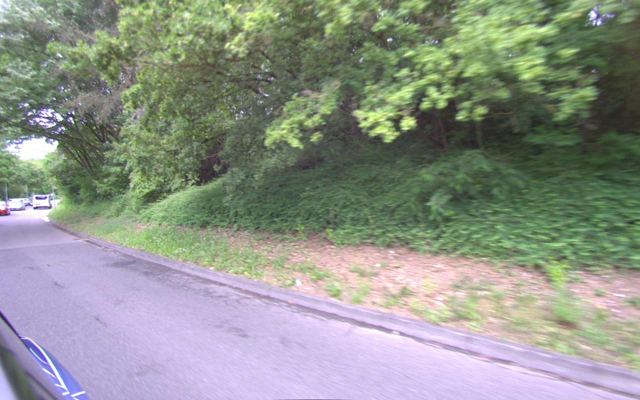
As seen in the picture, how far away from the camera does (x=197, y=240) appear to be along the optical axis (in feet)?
28.7

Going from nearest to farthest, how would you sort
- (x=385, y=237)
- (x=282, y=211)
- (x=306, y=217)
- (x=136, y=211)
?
1. (x=385, y=237)
2. (x=306, y=217)
3. (x=282, y=211)
4. (x=136, y=211)

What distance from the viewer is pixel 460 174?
5511mm

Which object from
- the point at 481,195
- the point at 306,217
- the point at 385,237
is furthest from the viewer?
the point at 306,217

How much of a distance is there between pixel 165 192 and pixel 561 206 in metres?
13.1

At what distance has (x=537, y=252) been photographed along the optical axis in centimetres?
441

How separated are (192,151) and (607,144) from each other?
348 inches

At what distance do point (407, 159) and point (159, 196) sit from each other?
35.3 ft

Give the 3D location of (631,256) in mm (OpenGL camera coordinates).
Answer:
(3630, -638, -3811)

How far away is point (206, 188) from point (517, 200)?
1092 cm

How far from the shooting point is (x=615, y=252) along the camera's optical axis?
3939 millimetres

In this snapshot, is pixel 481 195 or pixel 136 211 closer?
pixel 481 195

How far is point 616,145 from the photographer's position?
4.98 metres

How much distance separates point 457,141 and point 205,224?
725 centimetres

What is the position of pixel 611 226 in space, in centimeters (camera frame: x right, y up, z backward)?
(367, -33, -411)

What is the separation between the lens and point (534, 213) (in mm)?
4806

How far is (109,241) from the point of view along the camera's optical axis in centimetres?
1132

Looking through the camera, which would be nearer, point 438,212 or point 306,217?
point 438,212

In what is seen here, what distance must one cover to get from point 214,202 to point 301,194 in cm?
299

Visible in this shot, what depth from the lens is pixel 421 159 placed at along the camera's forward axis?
7.76m

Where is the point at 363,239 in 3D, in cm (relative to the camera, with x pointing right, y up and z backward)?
(90, -74, -621)

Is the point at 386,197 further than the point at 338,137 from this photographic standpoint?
No

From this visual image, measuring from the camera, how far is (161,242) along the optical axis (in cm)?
934
